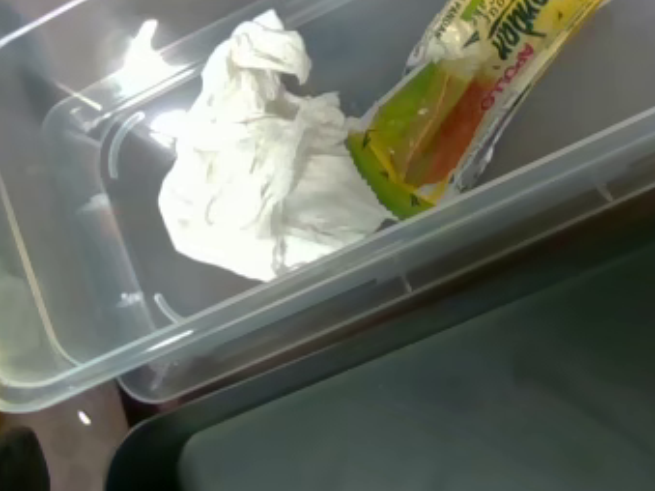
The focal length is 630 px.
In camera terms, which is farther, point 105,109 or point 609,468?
point 105,109

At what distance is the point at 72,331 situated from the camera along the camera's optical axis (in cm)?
20.5

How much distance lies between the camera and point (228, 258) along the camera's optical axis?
23.9 cm

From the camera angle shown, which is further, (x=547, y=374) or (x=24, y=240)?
(x=547, y=374)

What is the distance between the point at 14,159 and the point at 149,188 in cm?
5.7

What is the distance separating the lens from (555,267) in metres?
0.23

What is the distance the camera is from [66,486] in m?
0.25

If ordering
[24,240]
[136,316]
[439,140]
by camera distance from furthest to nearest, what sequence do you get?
[136,316]
[439,140]
[24,240]

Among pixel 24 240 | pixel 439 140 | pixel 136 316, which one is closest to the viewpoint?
pixel 24 240

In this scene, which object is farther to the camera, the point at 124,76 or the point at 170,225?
the point at 124,76

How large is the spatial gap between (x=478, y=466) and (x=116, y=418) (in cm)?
14.3

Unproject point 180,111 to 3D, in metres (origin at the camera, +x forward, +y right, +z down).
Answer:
(0.272, -0.063, -0.058)

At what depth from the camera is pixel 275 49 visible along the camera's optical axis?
22.9 centimetres

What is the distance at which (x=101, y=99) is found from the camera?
0.27 m

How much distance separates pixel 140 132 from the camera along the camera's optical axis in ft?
0.90

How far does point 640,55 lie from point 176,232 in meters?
0.20

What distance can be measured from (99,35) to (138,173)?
0.06 metres

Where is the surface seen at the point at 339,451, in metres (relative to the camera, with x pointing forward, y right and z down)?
(0.239, 0.005, 0.079)

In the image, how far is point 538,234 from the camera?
240 mm

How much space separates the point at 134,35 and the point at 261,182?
3.26 inches

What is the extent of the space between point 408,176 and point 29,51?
14.3 cm

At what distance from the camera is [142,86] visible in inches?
10.73

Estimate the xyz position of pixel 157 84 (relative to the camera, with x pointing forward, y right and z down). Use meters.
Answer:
(0.273, -0.073, -0.070)
